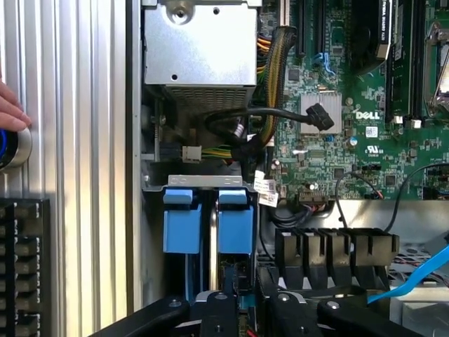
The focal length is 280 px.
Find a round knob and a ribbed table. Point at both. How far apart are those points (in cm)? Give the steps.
Round knob: at (15, 147), depth ~ 30.3 cm
Ribbed table: at (78, 140), depth ~ 32.4 cm
Gap in the image plane ~ 6.0 cm
Depth gap = 32.4 - 30.3 = 2.1 cm
Total distance = sqrt(gap in the image plane**2 + depth gap**2) = sqrt(6.0**2 + 2.1**2) = 6.4 cm
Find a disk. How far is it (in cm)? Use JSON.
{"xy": [235, 221], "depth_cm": 16.8}
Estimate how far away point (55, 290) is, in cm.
32.6
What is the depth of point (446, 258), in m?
0.19
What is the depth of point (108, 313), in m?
0.33
